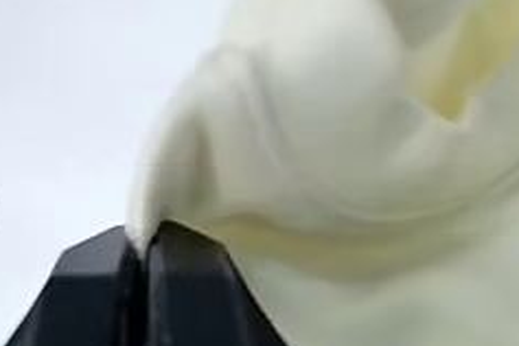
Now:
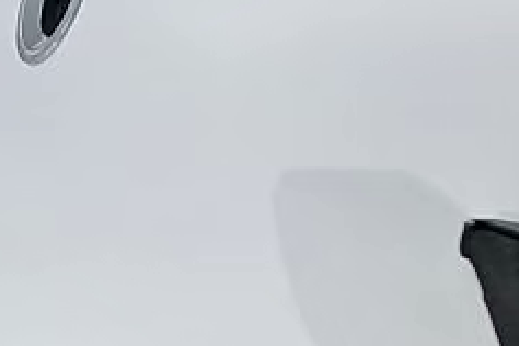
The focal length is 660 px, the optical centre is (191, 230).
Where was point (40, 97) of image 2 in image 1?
out of view
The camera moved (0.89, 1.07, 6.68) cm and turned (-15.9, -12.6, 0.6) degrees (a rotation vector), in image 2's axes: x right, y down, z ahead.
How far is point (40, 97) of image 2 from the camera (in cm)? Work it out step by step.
Same point in image 1: out of view, so can't triangulate
Estimated depth ≈ 25.0 cm
